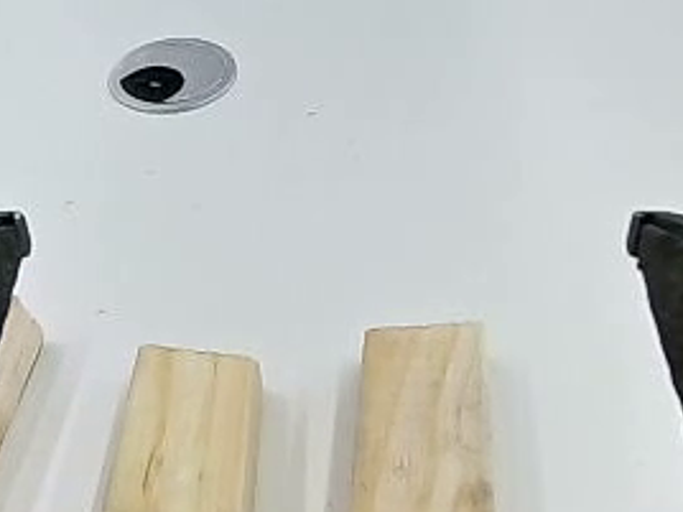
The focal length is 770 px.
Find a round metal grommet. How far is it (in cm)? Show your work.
Position in the image: (172, 75)
Endpoints: (110, 76), (235, 76)
Apparent size = 235 - 110 = 125 px
Physical size ≈ 5.8 cm
Depth = focal length × physical size / apparent size = 770 × 5.8 / 125 = 35.7 cm
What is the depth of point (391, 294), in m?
0.265
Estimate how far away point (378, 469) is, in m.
0.196
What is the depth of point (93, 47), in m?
0.377
